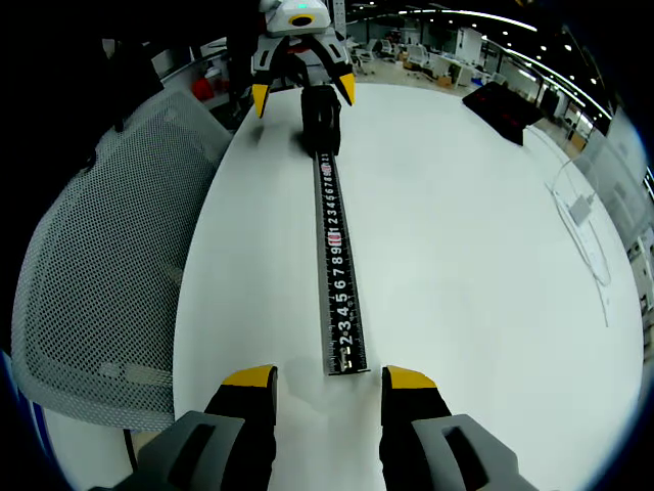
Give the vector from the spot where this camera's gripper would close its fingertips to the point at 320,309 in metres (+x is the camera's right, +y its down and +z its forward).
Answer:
(-0.010, -0.026, 0.033)

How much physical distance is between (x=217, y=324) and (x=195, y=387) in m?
0.058

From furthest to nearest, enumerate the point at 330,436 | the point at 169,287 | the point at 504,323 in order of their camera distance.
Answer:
the point at 169,287, the point at 504,323, the point at 330,436

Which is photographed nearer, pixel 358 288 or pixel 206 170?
pixel 358 288

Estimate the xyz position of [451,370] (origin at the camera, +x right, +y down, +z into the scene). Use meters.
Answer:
(0.092, 0.083, 0.130)

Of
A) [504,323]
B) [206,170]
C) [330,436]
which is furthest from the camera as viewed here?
[206,170]

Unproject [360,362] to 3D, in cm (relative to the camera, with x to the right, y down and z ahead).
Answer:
(2.0, 6.6, 12.8)

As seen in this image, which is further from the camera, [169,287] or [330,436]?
[169,287]

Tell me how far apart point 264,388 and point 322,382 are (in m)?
0.065

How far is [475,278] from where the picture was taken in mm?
163

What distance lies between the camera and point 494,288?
15.6 centimetres

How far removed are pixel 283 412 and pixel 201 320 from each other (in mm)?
99

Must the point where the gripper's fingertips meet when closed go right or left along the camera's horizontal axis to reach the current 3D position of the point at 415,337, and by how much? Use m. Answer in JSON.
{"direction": "right", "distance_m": 0.060}

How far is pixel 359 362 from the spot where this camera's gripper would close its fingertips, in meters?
0.016

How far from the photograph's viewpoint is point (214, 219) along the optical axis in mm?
207

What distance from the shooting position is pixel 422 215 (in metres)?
0.196

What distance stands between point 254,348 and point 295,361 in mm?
33

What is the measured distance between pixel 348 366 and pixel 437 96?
602mm

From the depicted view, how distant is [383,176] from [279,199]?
0.117 m

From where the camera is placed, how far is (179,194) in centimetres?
22.9

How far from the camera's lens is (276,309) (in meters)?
0.160

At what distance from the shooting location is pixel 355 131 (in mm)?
274

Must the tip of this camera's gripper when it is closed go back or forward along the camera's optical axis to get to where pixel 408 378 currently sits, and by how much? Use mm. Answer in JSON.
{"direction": "back", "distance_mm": 38}

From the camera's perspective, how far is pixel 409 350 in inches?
5.54

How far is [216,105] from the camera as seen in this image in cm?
84.3

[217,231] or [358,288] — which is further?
[217,231]

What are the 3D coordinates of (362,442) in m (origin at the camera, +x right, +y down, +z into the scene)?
(0.023, 0.126, 0.110)
